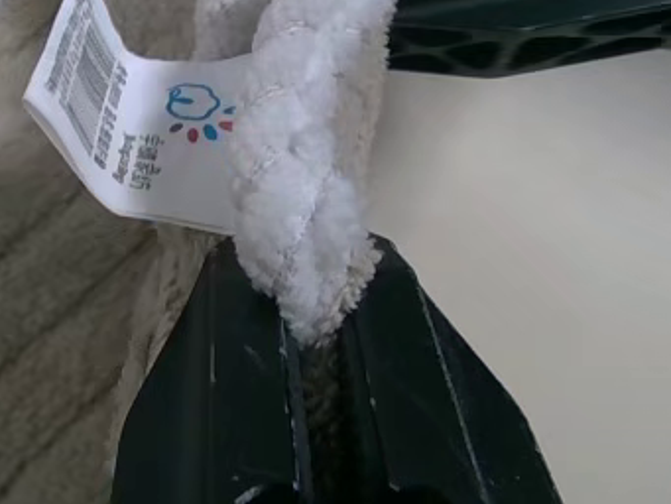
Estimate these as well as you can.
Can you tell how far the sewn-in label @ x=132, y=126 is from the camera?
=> 4.0 inches
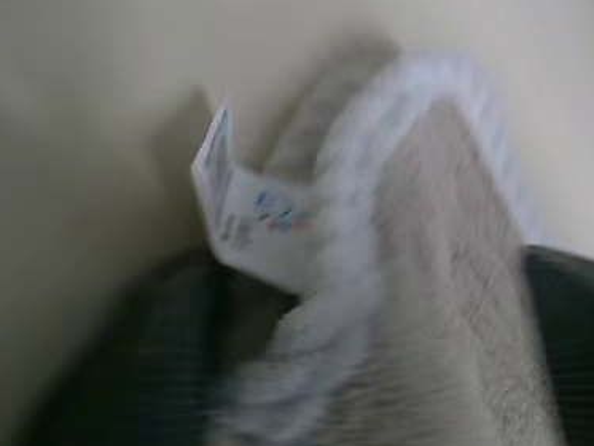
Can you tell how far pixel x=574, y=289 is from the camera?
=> 3.3 inches
